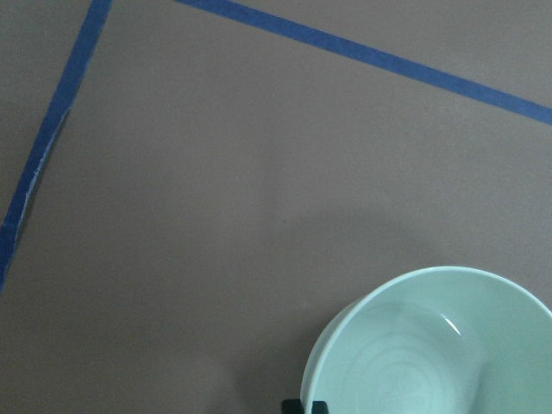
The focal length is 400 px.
[request] I'd like the distance from the camera to point (x=335, y=32). No need to be exact. Tell me briefly.
[reply] It's roughly 222 millimeters from the lens.
[request] Is point (x=366, y=150) less than 100 millimeters out from the lens? Write 1 for yes and 0 for no.
[reply] 0
[request] Give me the depth of point (x=256, y=68). No need to be exact. Tell me briefly.
[reply] Estimated at 213 millimeters.
[request] Work out whether point (x=239, y=289) or point (x=507, y=98) is the more distant one. Tell me briefly.
[reply] Point (x=507, y=98) lies farther out.
[request] Point (x=441, y=79) or point (x=154, y=373): which one is farther away from the camera? Tell me briefly.
[reply] That would be point (x=441, y=79).
[request] Compute the norm of the vector from point (x=507, y=98) to point (x=335, y=32). No need to be exact. Tell me briefly.
[reply] Roughly 107 millimeters in a straight line.
